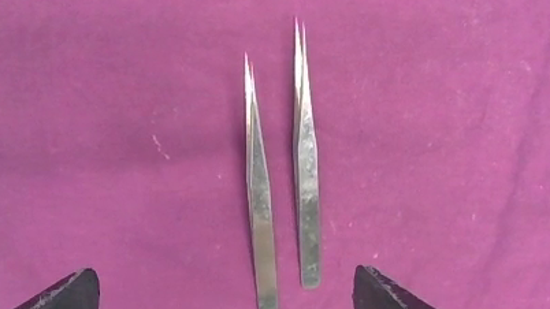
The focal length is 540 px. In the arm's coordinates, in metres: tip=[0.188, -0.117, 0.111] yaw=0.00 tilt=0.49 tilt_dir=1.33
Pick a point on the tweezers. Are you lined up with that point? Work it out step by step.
Tweezers: at (257, 171)
Where the gripper would land: (207, 160)
Offset right in the image ≈ 0.023 m
Offset up in the image ≈ -0.006 m
Image right, in the arm's axes = (cos(yaw), sin(yaw)) = (cos(0.00), sin(0.00)) = (1.000, 0.000)
Image up, in the arm's axes = (-sin(yaw), cos(yaw)) = (0.000, 1.000)
Move = offset right × image right + offset up × image up = 0.023 × (1.000, 0.000) + (-0.006) × (0.000, 1.000) = (0.023, -0.006) m
New position = tip + move = (0.188, -0.117) + (0.023, -0.006) = (0.211, -0.123) m
Distance to move = √(0.023² + (-0.006)²) = 0.024 m
Lined up (within 0.02 m)? 0.024 ≥ 0.02, so no
